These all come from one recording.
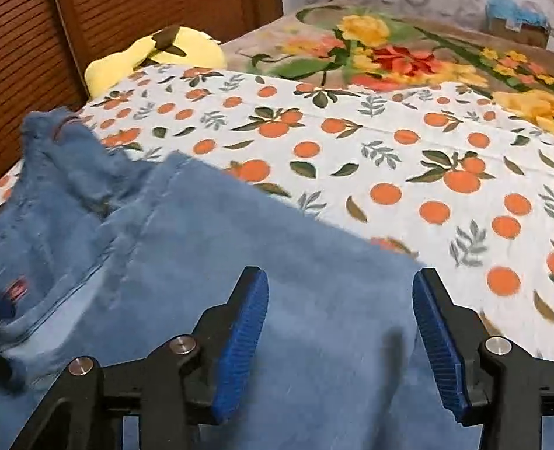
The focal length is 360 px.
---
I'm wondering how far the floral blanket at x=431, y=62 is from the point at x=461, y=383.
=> 105.5 centimeters
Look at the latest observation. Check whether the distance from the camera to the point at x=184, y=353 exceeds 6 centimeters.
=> yes
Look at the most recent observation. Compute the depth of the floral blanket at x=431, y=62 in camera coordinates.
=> 90.4 centimeters
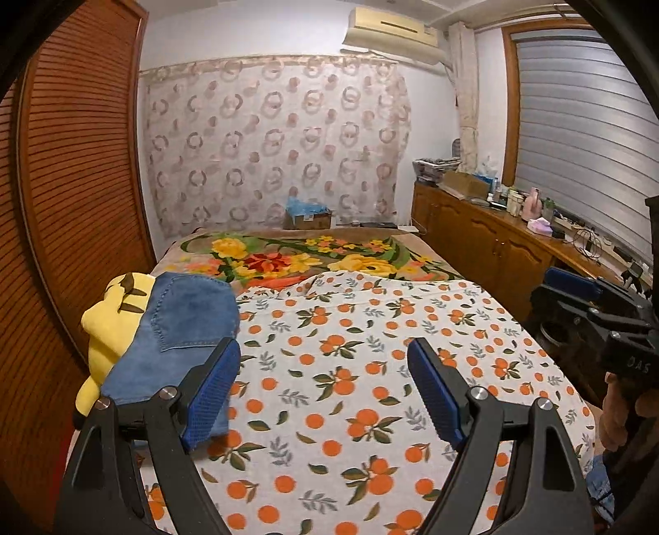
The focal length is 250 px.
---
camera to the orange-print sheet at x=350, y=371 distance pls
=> 31.0 centimeters
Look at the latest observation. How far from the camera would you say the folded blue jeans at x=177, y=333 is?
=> 28.8 centimeters
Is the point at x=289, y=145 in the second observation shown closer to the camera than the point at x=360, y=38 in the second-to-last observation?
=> no
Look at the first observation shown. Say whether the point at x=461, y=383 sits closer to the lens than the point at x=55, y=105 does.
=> yes
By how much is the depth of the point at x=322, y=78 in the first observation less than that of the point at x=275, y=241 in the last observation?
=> 48.3 centimeters
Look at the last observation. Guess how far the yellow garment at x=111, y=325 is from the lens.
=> 43.6 centimeters
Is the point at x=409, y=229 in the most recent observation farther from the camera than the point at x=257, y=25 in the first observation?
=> yes
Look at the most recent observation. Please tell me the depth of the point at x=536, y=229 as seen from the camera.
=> 107.0 centimeters
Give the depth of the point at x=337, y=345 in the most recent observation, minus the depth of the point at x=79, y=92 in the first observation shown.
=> -48.7 centimeters
